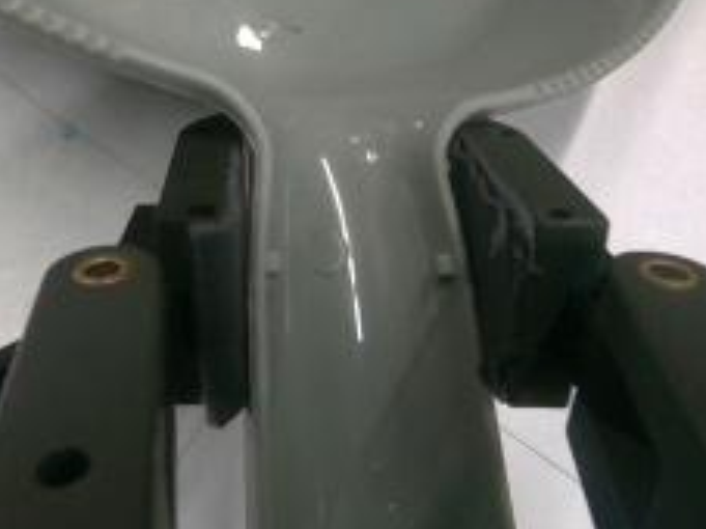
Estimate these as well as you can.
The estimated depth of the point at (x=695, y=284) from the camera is 79 mm.
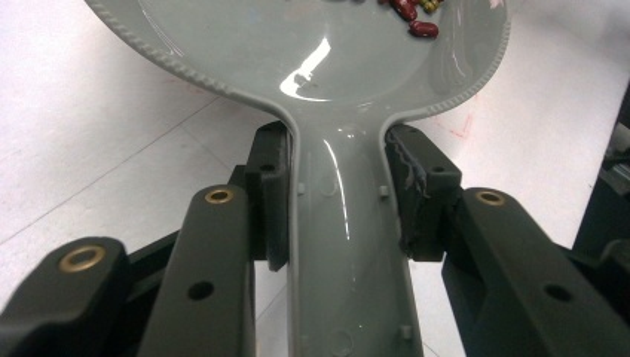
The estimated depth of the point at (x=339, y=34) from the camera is 146 mm.
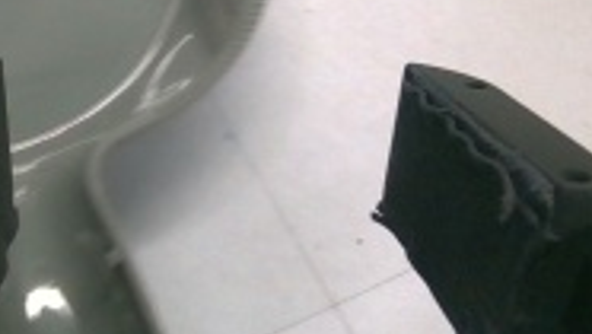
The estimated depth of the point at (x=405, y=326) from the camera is 165 mm.
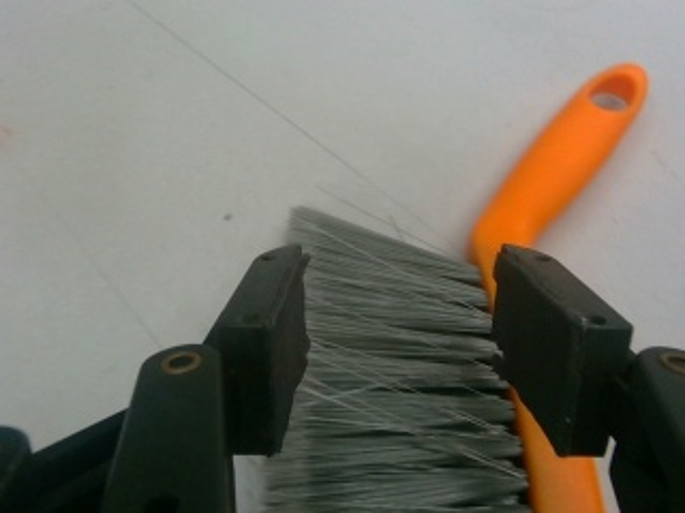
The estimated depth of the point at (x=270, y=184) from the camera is 178 mm.
